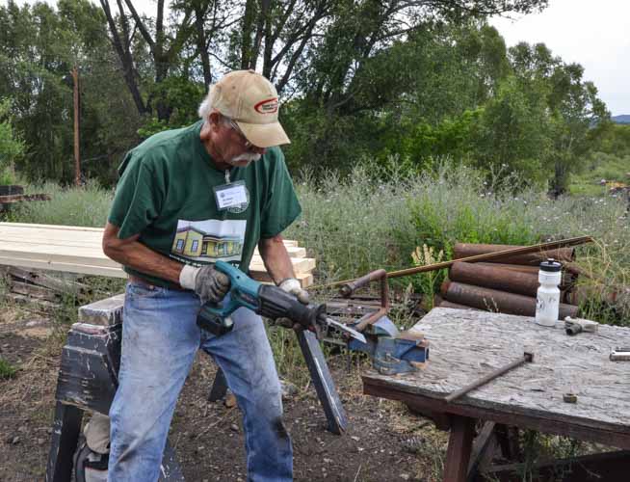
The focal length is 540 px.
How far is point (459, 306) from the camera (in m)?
3.903
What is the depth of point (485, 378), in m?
1.844
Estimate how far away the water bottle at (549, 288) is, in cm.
242.6
